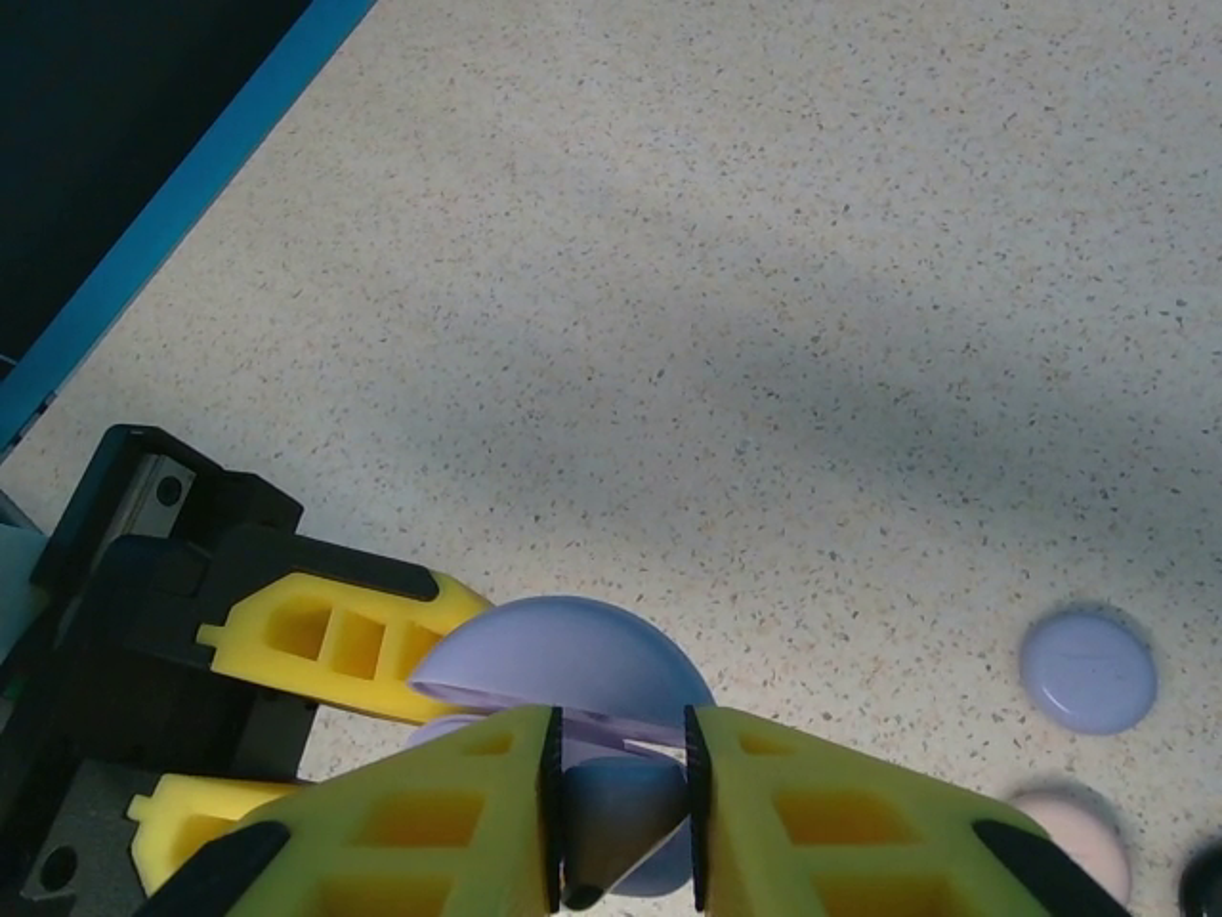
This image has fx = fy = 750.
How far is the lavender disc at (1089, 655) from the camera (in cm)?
30.4
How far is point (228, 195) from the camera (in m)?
0.568
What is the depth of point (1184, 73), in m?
0.396
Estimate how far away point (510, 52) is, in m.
0.537
